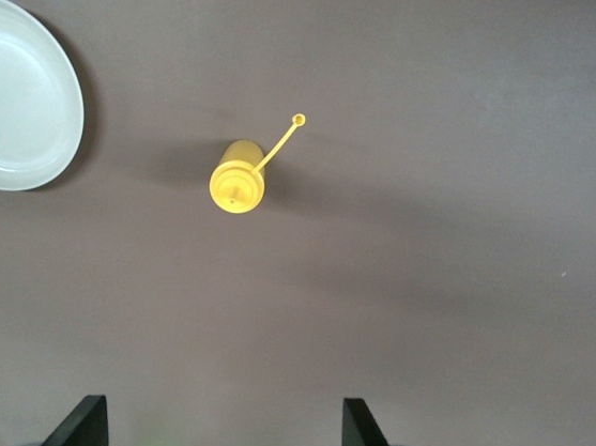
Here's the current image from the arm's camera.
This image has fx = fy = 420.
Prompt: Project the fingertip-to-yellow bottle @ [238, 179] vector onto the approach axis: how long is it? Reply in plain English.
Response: The forward distance from the fingertips along the approach axis to the yellow bottle @ [238, 179] is 20 centimeters.

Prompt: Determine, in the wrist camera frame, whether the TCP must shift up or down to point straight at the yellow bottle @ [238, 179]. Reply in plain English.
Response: Pointing the TCP at the yellow bottle @ [238, 179] means moving it in the image up.

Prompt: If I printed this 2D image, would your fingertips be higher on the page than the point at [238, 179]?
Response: No.

